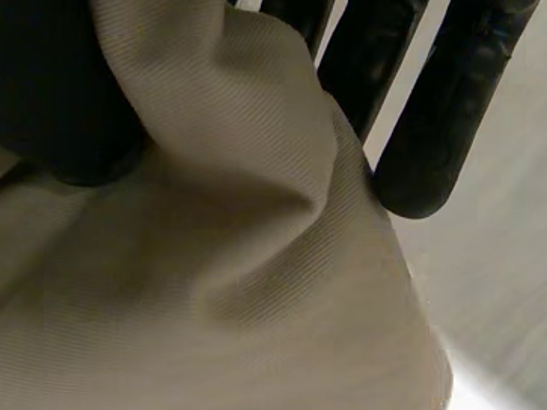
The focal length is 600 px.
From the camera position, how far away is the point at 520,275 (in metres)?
0.559

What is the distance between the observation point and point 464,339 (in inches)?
23.12

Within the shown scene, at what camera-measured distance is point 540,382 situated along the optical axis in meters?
0.540

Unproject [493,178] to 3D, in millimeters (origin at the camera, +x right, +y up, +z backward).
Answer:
(210, 25, -584)

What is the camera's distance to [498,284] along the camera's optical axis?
22.51 inches

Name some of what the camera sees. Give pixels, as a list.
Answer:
- cloth (192, 297)

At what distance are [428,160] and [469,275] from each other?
19.80 inches

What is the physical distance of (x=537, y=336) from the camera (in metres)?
0.545

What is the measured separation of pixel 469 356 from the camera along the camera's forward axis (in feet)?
1.911

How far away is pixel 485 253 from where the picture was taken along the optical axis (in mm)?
582

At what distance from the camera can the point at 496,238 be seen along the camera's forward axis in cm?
57.6

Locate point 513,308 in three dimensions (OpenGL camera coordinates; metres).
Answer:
(0.219, -0.095, -0.560)
